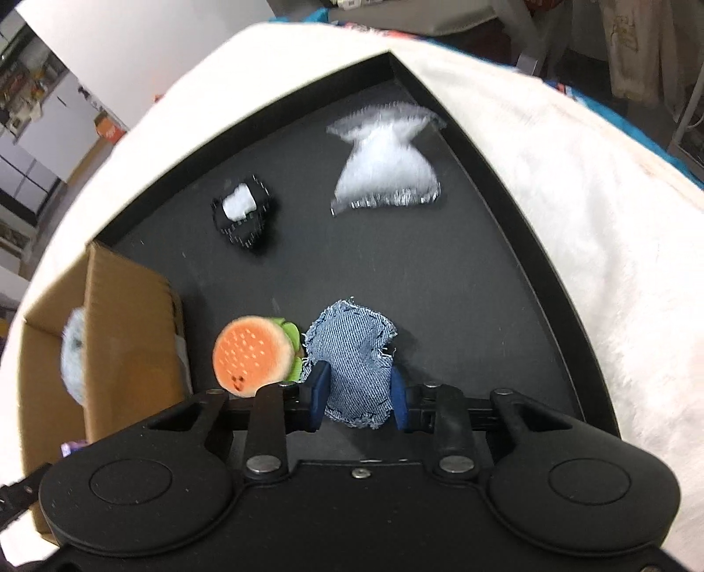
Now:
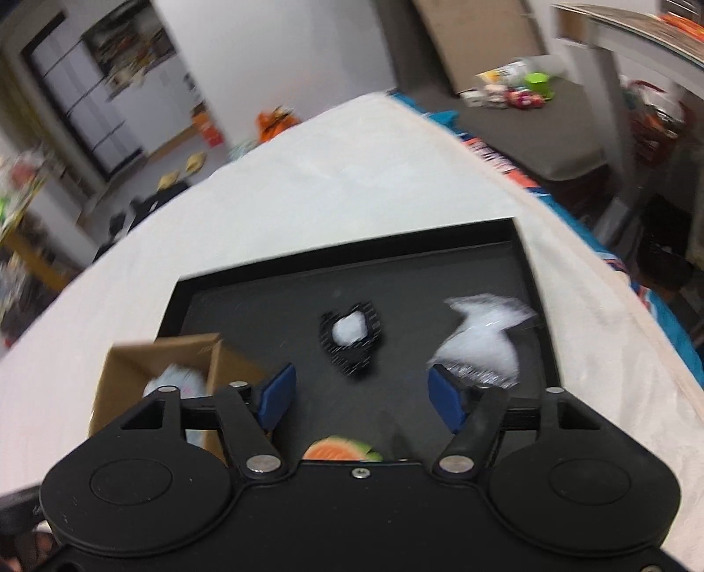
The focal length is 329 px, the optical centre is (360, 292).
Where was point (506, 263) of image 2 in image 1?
[396, 96]
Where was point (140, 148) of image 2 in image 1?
[58, 178]
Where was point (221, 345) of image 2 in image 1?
[96, 249]
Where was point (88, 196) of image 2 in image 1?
[22, 246]
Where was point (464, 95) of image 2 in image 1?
[340, 2]
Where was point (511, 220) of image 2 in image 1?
[389, 54]
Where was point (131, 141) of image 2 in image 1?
[47, 176]
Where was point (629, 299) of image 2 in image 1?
[548, 93]
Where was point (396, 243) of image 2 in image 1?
[273, 112]
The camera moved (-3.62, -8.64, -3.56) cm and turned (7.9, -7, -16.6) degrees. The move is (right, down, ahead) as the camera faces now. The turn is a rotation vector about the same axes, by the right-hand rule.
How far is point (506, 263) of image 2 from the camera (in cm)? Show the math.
Match in image 1: (396, 96)
Lens distortion: too large to triangulate
Depth by eye ≈ 29.3 cm
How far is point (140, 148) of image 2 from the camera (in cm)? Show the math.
Match in image 1: (58, 178)
Lens distortion: too large to triangulate
Depth by eye ≈ 232.1 cm
